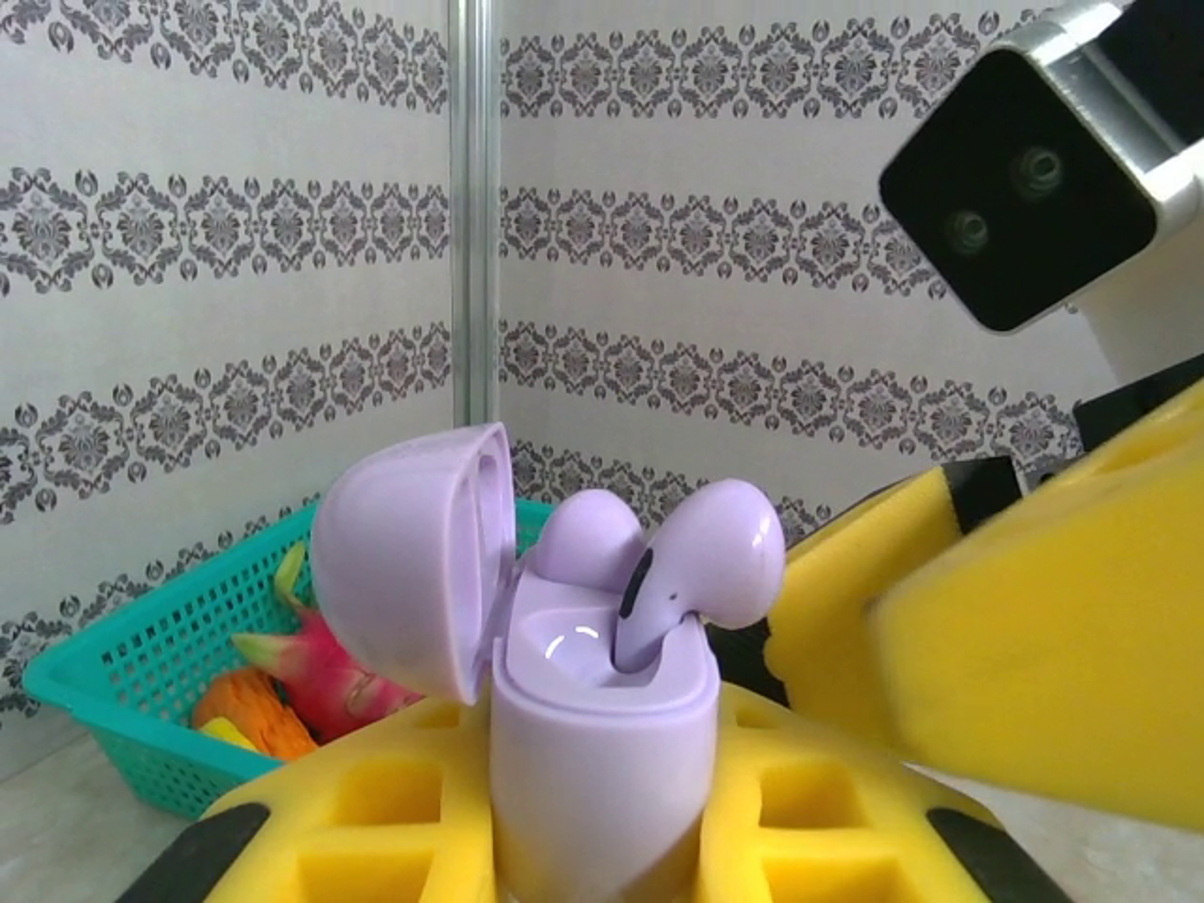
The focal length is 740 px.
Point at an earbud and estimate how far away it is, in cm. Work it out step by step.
Position in the image: (712, 563)
Endpoints: (624, 598), (782, 532)
Span in pixels = √((782 − 624)² + (598 − 532)²) = 171 px
Physical span ≈ 1.7 cm
Depth = focal length × physical span ÷ span in pixels = 740 × 1.7 ÷ 171 = 7.4 cm
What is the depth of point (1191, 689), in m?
0.053
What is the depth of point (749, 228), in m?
0.649
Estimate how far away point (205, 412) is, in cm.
55.5
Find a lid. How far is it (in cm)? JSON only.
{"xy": [411, 540], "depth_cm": 6.4}
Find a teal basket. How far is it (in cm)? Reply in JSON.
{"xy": [132, 676], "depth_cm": 46.8}
